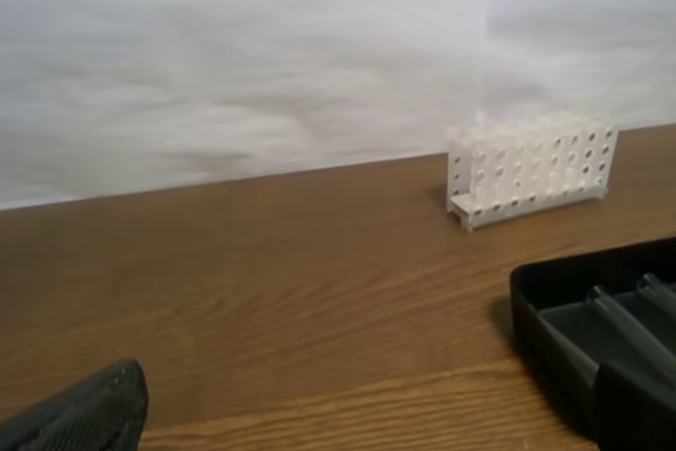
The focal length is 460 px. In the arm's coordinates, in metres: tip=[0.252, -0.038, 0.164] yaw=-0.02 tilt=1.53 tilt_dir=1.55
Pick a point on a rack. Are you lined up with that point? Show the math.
Rack: pixel (533, 171)
Where the gripper would land if it went straight down: below the image
Gap right in the image ~ 0.146 m
Gap up in the image ~ 0.389 m
Image right, in the arm's axes = (cos(yaw), sin(yaw)) = (cos(-0.02), sin(-0.02)) = (1.000, -0.020)
Image up, in the arm's axes = (-sin(yaw), cos(yaw)) = (0.020, 1.000)
Move = gap right * image right + gap up * image up = 0.146 * (1.000, -0.020) + 0.389 * (0.020, 1.000) = (0.154, 0.386) m
Goal = tip + move = (0.252, -0.038) + (0.154, 0.386) = (0.406, 0.348) m
Distance to move = sqrt(0.154**2 + 0.386**2) = 0.416 m
Lined up (within 0.02 m)? 0.416 >= 0.02, so no
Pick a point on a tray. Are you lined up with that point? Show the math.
Tray: pixel (544, 283)
Where the gripper would land if it went straight down: below the image
Gap right in the image ~ 0.116 m
Gap up in the image ~ 0.226 m
Image right, in the arm's axes = (cos(yaw), sin(yaw)) = (cos(-0.02), sin(-0.02)) = (1.000, -0.020)
Image up, in the arm's axes = (-sin(yaw), cos(yaw)) = (0.020, 1.000)
Move = gap right * image right + gap up * image up = 0.116 * (1.000, -0.020) + 0.226 * (0.020, 1.000) = (0.121, 0.224) m
Goal = tip + move = (0.252, -0.038) + (0.121, 0.224) = (0.373, 0.186) m
Distance to move = sqrt(0.121**2 + 0.224**2) = 0.255 m
Lined up (within 0.02 m)? 0.255 >= 0.02, so no
